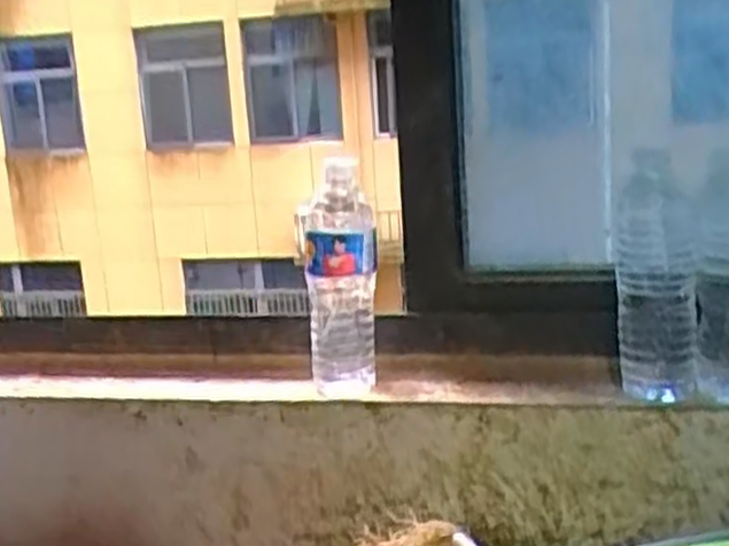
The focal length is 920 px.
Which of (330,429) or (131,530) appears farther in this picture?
(131,530)

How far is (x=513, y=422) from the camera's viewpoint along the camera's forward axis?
0.82m

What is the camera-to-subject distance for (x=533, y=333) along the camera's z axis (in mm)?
872

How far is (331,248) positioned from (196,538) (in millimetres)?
354

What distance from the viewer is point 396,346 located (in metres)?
0.88

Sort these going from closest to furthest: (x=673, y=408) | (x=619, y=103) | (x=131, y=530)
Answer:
(x=673, y=408) < (x=131, y=530) < (x=619, y=103)

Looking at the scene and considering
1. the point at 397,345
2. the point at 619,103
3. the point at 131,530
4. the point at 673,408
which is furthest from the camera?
the point at 619,103

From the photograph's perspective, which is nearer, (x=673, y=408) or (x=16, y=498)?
(x=673, y=408)

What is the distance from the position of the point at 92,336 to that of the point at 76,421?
3.74 inches

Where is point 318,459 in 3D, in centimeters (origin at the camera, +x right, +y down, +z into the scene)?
(-4.4, 17.8, 87.3)

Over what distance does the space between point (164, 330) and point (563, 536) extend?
43.7cm

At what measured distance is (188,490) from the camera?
93.0 centimetres

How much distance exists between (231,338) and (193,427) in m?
0.09

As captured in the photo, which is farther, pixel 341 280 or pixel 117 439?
pixel 117 439

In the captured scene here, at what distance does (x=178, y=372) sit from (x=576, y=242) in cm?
68.8

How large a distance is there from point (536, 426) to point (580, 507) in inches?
3.74

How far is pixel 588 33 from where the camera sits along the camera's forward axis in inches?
47.93

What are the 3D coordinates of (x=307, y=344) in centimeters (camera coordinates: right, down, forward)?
(-5.6, 7.0, 89.5)

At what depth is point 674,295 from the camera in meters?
0.79

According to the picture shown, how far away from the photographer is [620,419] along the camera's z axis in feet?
2.63

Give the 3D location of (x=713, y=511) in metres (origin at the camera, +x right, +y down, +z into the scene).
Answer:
(0.309, 0.211, 0.822)

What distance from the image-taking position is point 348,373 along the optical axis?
877mm

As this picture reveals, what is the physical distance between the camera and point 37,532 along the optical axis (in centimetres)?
101.7
